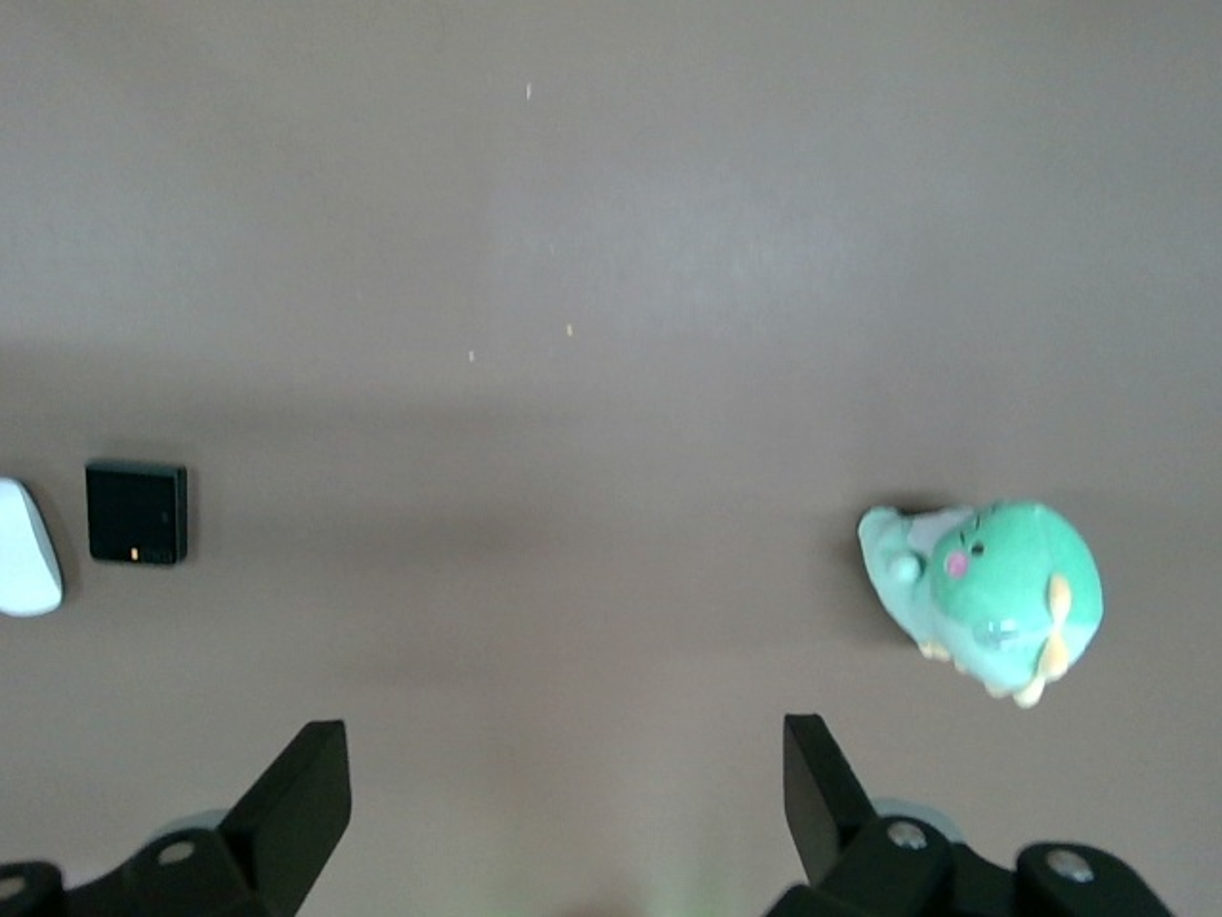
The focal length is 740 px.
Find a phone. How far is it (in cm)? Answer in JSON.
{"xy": [136, 512], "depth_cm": 59.2}
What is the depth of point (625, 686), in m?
0.649
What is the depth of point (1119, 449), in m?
0.620
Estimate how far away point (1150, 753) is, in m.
0.679
